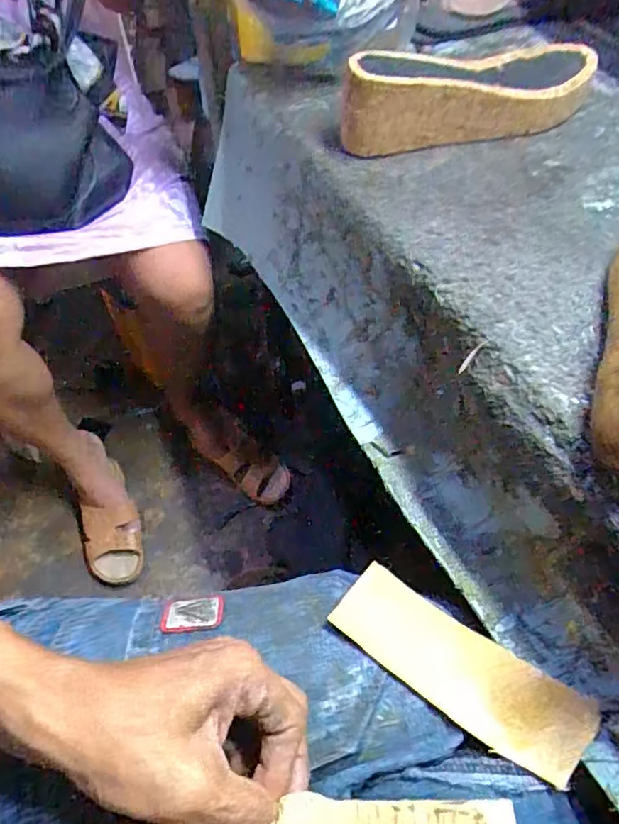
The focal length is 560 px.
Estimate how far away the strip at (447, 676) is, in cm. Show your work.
Edges: (342, 599), (584, 754)
Actual size ≈ 17.5 cm
Size in pixels = sqrt((584 - 342)^2 + (754 - 599)^2) = 287 px
Distance = focal length * actual size / size in pixels = 560 * 17.5 / 287 = 34.1 cm
